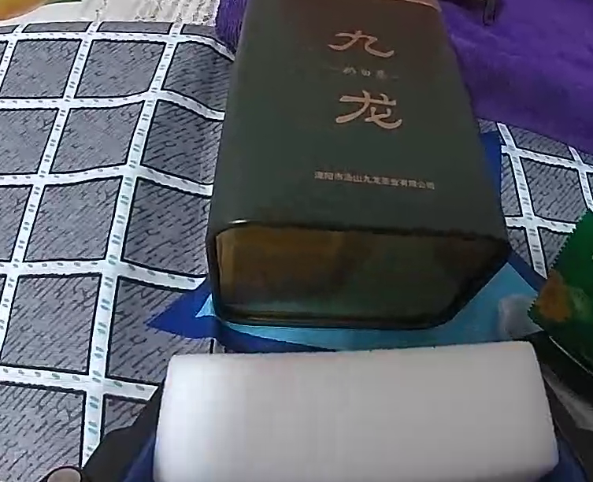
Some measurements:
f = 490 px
Prompt: I need to know: is the surface at (61, 10) over 39 centimeters from the camera? Write 1 for yes and 0 for no.
Response: 0

Prompt: distance camera the surface at (191, 433)
Use cm. Digits only.
Response: 8.5

Prompt: distance from the surface at (56, 264) to the surface at (286, 110)? Use cm. Digits only.
Response: 9.9

Prompt: Which is the more faraway one, the surface at (357, 441) or the surface at (56, 264)?
Response: surface at (56, 264)

Prompt: Please compute the straight-line distance between the surface at (337, 231) and the surface at (357, 441). Use cm. Digits only.
Response: 4.9

Prompt: Estimate the distance between the camera and the surface at (337, 231). Use cm. Digits only.
Response: 11.2

